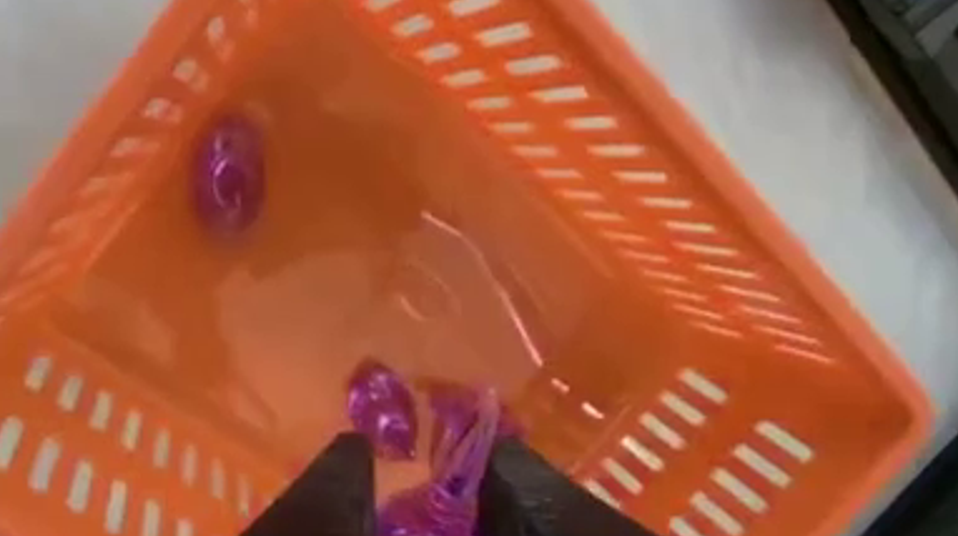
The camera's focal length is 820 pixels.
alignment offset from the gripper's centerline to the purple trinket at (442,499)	0.8 centimetres to the right, then 4.7 centimetres down
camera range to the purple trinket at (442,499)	19.3 centimetres
